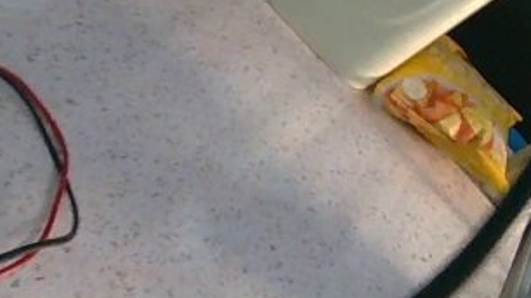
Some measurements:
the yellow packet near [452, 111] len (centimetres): 11.4
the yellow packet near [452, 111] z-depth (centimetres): 52.3
